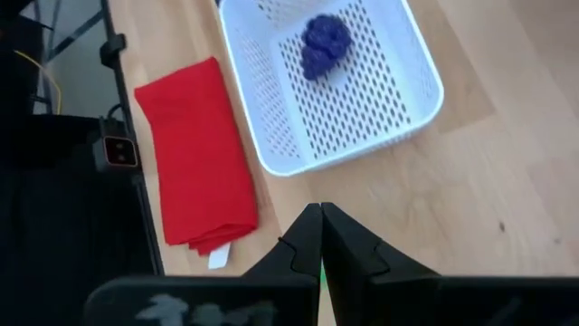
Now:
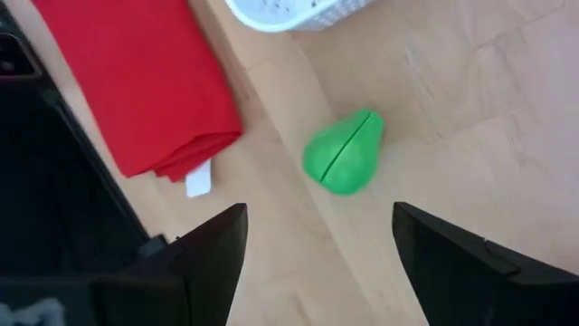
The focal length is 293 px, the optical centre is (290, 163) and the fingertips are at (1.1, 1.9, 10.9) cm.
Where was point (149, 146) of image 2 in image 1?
[191, 225]
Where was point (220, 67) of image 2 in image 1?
[251, 179]
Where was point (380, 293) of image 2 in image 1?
out of view
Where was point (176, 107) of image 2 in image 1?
[217, 202]
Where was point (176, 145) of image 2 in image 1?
[210, 228]
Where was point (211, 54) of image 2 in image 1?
[247, 172]
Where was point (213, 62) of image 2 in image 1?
[248, 177]
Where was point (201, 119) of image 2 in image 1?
[230, 213]
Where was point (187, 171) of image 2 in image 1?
[212, 249]
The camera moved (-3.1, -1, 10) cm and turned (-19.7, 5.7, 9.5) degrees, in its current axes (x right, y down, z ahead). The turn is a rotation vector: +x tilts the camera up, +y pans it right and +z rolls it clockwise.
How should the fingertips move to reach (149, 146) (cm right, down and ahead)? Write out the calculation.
In image 1: (191, 225)
Lens distortion: small
With the camera's turn undone = (191, 225) rotated by (19.7, -5.7, -9.5) degrees = (163, 142)
Shift in x = 163 - 149 = 14 px
Pixels from centre = 163 - 290 = -127 px
Depth = (focal length × move right - pixels from centre × move ahead) / shift = (293 × (-3.1) - (-127) × 10) / 14 = (-908.3 - (-1270)) / 14 = 361.7 / 14 = 25.8 cm
Right of the camera = (x - centre x) × depth / focal length = (149 - 290) × 25.8 / 293 = -12.4 cm
Down from the camera = (y - centre y) × depth / focal length = (146 - 163) × 25.8 / 293 = -1.5 cm
From the fingertips = (right, down, depth) - fingertips = (-12.4, -1.5, 25.8) - (1.1, 1.9, 10.9) = (-13.5, -3.4, 14.9) cm
Would closing now pinch that exact spot? no
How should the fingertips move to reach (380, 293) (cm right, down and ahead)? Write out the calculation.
In image 1: out of view, so can't triangulate
Depth ≈ 25.5 cm
Right of the camera = (x - centre x) × depth / focal length = (380 - 290) × 25.5 / 293 = 7.8 cm
Down from the camera = (y - centre y) × depth / focal length = (293 - 163) × 25.5 / 293 = 11.3 cm
From the fingertips = (right, down, depth) - fingertips = (7.8, 11.3, 25.5) - (1.1, 1.9, 10.9) = (6.7, 9.4, 14.6) cm
Would closing now pinch that exact spot? no
